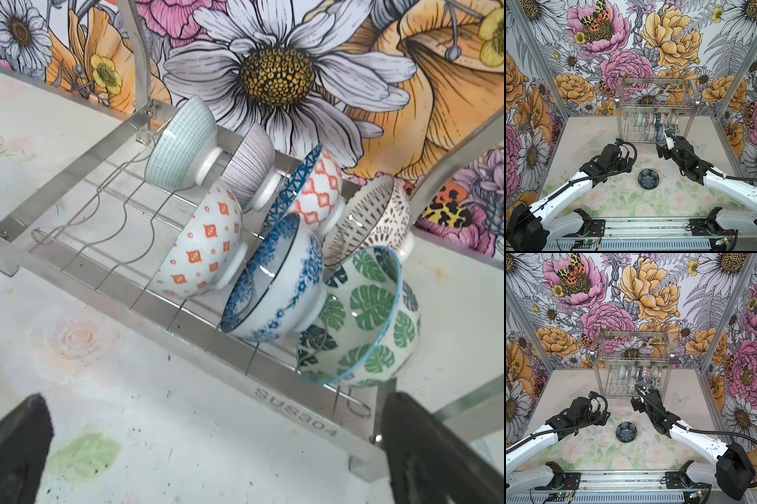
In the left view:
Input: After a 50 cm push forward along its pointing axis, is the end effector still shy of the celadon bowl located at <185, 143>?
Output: no
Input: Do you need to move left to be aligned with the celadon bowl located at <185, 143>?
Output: yes
